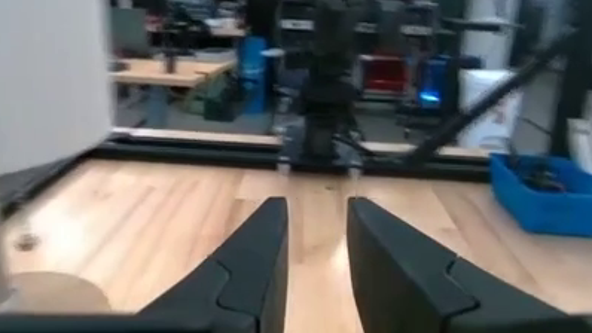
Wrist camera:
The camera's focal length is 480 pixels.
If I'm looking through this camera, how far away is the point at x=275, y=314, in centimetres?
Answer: It's roughly 7.7 cm from the lens.
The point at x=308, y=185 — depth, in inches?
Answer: Approximately 27.5 in.
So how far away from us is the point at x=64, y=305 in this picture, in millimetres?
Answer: Roughly 350 mm.
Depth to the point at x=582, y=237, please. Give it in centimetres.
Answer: Its depth is about 58.4 cm.
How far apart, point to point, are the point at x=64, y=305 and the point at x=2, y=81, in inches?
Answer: I get 7.8 in.
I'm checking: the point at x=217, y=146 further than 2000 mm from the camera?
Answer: No
